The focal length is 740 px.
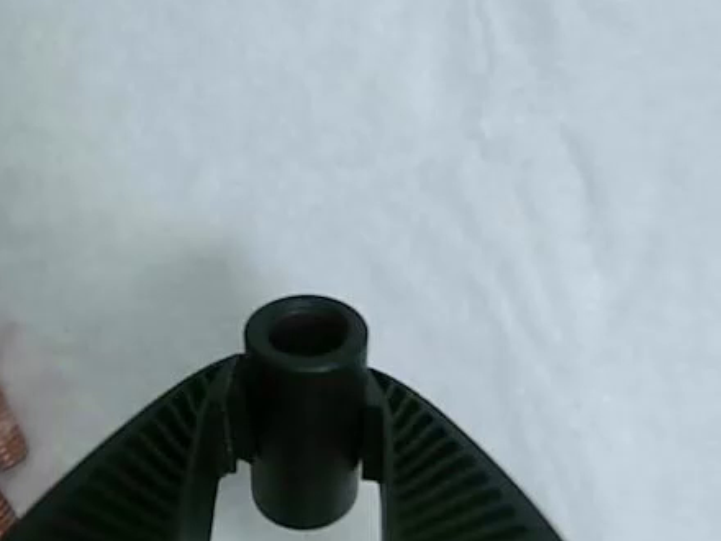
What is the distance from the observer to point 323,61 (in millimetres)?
145

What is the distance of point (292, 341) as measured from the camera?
13.0 cm

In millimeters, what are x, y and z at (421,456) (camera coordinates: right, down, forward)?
(9, 26, 105)

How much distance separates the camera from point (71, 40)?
14.7cm

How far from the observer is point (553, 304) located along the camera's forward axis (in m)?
0.146

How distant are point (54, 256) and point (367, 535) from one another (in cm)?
8.6

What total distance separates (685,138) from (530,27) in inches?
1.42

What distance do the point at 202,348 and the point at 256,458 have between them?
1.16 inches

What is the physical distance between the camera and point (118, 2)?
0.146 meters

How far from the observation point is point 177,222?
0.487 ft

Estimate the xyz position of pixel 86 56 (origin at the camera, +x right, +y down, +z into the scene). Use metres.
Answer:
(-0.055, -0.043, 0.147)

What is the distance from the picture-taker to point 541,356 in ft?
0.482

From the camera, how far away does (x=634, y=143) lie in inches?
5.65

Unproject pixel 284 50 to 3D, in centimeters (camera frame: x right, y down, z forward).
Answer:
(-1.5, -4.3, 14.6)

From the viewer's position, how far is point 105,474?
97 millimetres

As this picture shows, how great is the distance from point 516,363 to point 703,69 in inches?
2.57

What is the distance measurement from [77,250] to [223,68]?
0.156 feet

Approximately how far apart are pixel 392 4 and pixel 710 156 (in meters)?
0.067
